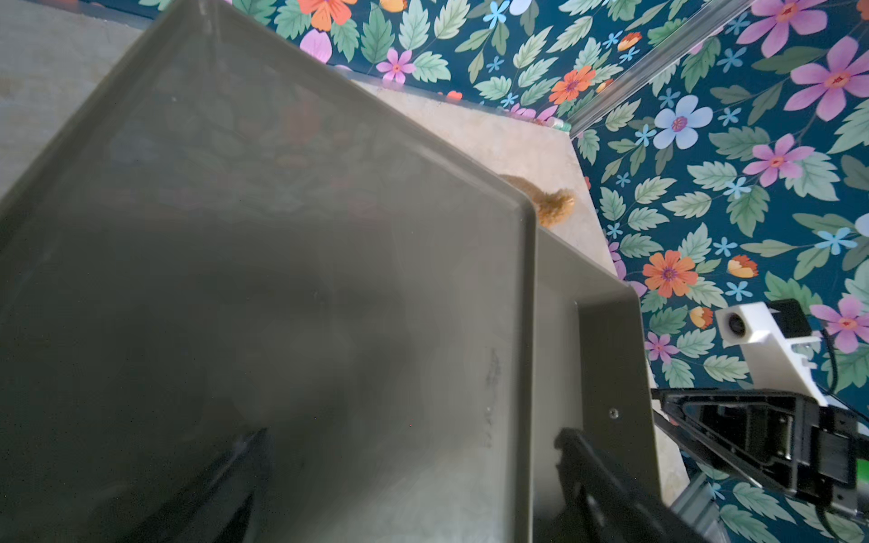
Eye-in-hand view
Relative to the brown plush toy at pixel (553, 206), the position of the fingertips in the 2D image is lower.
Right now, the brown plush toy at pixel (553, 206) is 10.8 inches from the gripper tips.
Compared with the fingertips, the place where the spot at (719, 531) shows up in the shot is lower.
